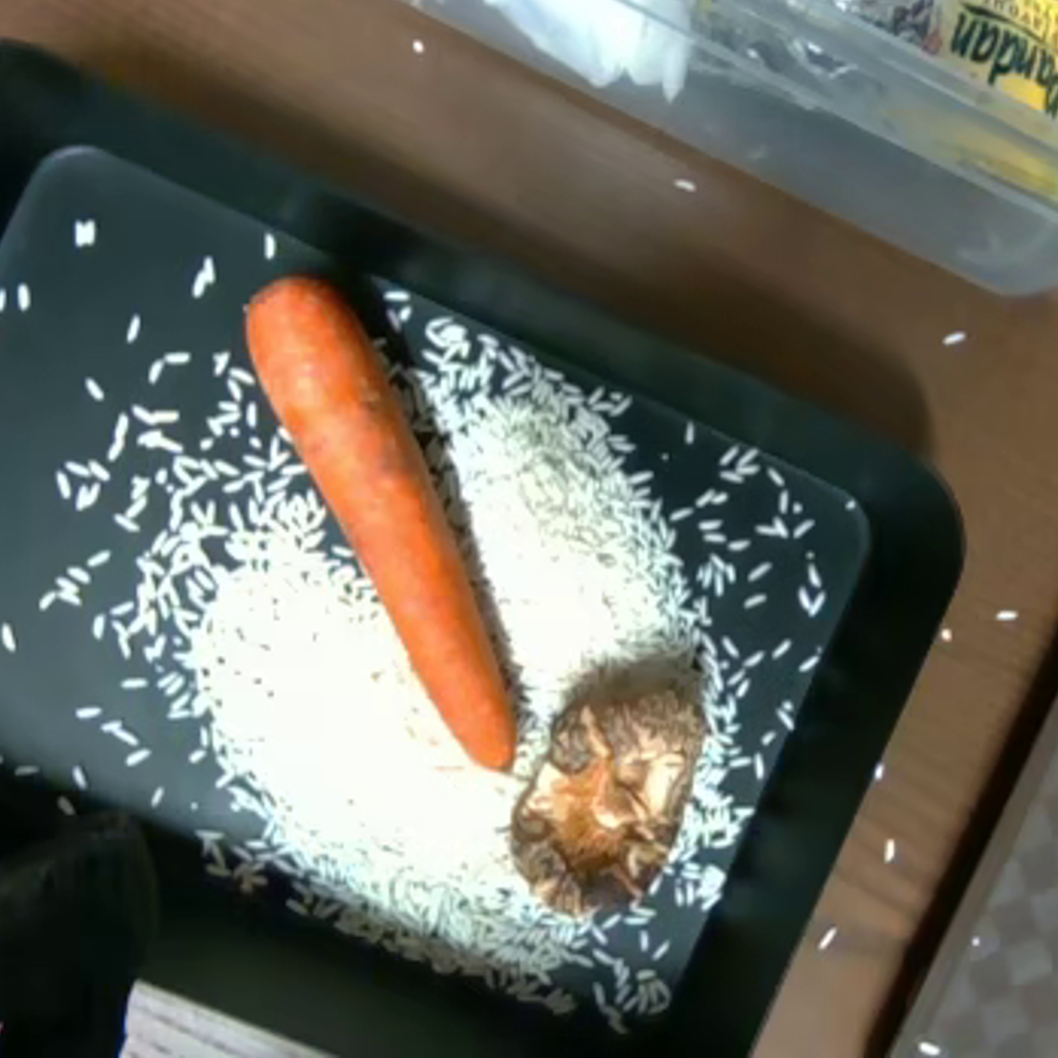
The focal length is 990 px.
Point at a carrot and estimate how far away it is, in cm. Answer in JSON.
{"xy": [314, 357], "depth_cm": 23.8}
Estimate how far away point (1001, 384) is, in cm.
28.6
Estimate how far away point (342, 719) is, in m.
0.266
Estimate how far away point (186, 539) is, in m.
0.261
